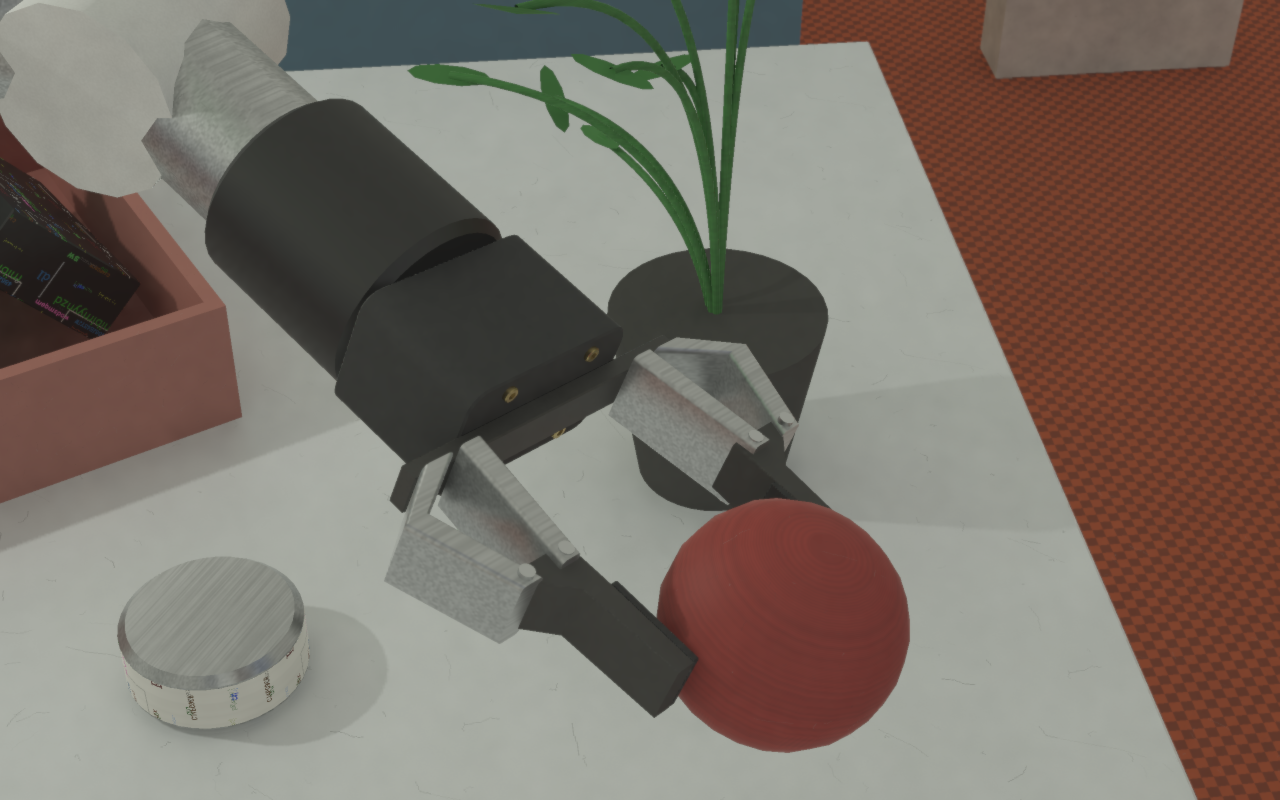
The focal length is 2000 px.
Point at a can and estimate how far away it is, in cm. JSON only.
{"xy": [214, 642], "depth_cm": 90.3}
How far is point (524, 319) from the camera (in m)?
0.562
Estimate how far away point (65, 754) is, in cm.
89.6
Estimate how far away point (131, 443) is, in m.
1.050
